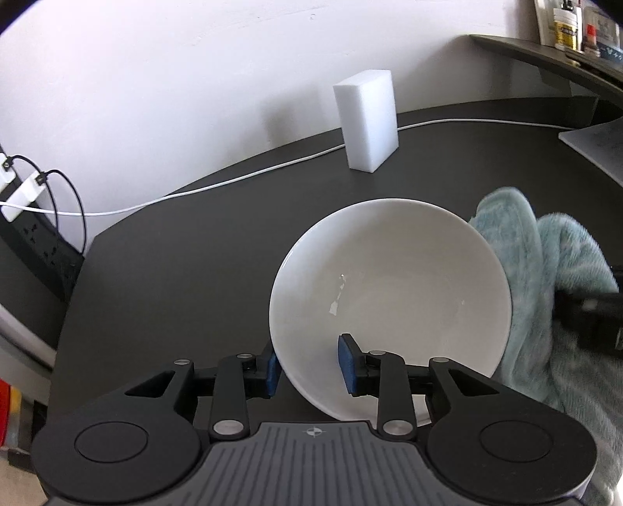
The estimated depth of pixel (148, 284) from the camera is 26.1 cm.
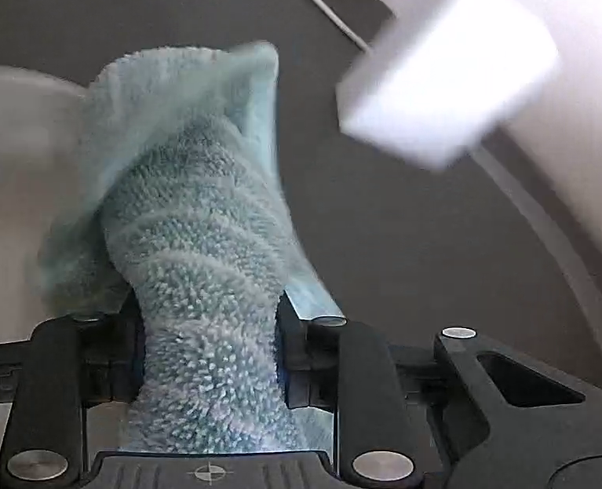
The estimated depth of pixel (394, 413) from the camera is 7.7 cm.
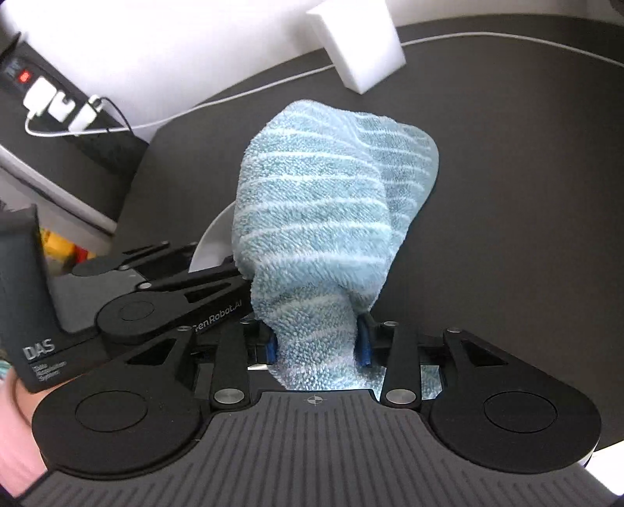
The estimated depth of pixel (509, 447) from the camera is 3.8 cm.
